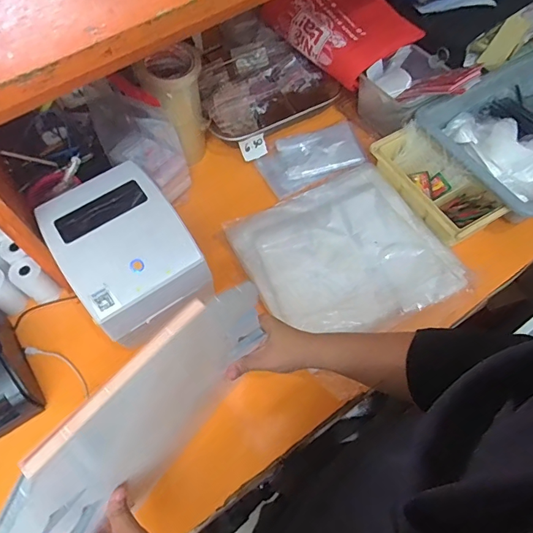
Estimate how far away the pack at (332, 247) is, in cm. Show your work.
Opposite edges: (262, 300), (424, 221)
True span: about 30.4 cm
Span in pixels = sqrt((424 - 262)^2 + (300 - 221)^2) = 180 px
Focal length: about 430 px
Distance from the camera = focal length * true span / span in pixels = 430 * 30.4 / 180 = 72.6 cm
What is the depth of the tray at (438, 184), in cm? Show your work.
Opposite edges: (385, 136), (479, 230)
True span: about 23.2 cm
Span in pixels = sqrt((479 - 385)^2 + (230 - 136)^2) = 133 px
Distance from the camera = focal length * true span / span in pixels = 430 * 23.2 / 133 = 75.0 cm
